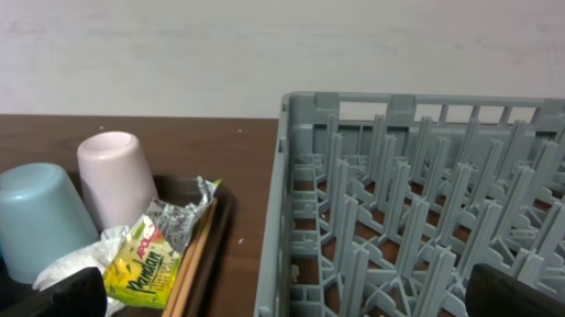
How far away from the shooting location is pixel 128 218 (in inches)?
13.69

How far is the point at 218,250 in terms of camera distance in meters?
0.341

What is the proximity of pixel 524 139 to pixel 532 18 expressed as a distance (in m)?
0.254

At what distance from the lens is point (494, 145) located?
1.143ft

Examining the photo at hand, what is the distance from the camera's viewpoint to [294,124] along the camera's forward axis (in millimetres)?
449

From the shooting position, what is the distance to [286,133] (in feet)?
1.129

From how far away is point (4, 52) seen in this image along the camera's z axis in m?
0.575

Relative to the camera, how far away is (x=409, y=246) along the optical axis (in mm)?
284

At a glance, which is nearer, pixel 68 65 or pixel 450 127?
pixel 450 127

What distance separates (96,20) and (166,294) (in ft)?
1.499

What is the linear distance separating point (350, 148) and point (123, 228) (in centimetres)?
27.5

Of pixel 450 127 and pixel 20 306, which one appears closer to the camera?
pixel 20 306

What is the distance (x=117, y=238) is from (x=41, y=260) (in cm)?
5.8

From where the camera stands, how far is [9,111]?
2.048ft

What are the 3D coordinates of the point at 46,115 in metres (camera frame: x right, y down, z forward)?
(-0.413, -0.075, 0.626)

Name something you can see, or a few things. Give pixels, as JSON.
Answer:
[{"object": "rack", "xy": [465, 212]}]

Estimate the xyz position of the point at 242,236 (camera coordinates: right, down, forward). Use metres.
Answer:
(-0.041, 0.079, 0.361)

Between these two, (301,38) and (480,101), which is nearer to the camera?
(480,101)
